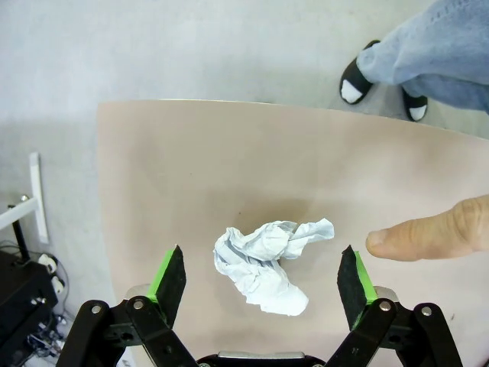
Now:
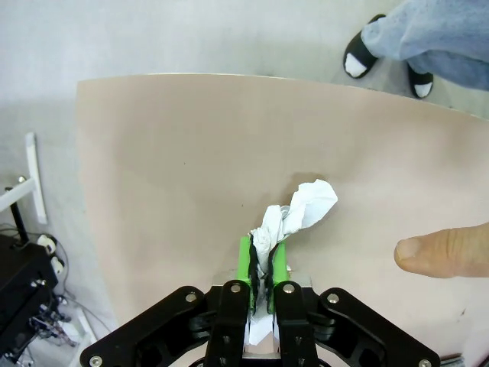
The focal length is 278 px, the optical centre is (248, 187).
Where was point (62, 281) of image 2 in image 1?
[62, 301]
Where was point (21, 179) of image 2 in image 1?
[23, 197]
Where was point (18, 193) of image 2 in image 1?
[21, 211]
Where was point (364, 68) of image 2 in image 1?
[360, 94]
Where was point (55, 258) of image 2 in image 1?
[55, 278]
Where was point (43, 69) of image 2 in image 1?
[49, 90]
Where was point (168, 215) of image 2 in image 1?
[178, 224]
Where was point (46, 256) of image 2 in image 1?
[47, 275]
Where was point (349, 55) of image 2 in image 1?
[345, 81]
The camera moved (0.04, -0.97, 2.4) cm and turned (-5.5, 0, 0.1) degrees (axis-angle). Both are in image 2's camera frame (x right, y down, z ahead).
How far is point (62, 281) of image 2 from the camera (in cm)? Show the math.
Match in image 1: (62, 301)
Lens distortion: too large to triangulate
Depth ≈ 138.5 cm
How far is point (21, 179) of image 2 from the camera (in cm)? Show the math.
Match in image 1: (23, 197)
Lens distortion: too large to triangulate
Depth ≈ 112.9 cm
